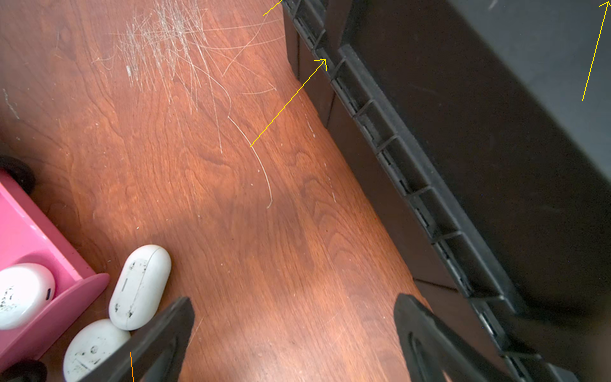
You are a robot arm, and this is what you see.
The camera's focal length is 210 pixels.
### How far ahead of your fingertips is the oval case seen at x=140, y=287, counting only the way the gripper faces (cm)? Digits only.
6.7

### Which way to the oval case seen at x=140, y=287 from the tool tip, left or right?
left

